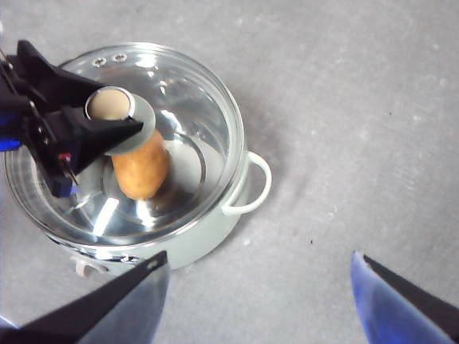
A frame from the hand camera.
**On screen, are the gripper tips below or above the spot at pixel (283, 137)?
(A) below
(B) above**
(A)

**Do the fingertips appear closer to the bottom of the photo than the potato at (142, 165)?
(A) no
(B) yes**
(B)

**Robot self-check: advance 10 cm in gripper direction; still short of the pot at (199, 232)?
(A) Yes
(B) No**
(A)

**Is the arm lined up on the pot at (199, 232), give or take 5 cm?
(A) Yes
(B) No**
(B)

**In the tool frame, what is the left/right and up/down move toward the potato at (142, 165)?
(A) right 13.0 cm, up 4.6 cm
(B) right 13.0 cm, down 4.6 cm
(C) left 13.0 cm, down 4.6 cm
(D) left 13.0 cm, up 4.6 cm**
(C)

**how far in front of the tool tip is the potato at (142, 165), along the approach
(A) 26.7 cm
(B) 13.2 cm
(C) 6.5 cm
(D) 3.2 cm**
(A)

